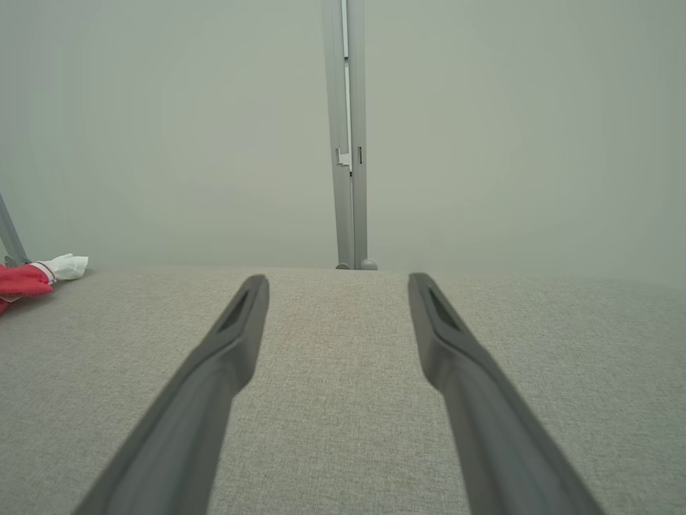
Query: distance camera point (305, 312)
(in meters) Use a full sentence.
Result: The distance from the camera to point (305, 312) is 0.404 meters.
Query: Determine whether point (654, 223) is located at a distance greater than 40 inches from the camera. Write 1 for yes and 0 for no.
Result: 0
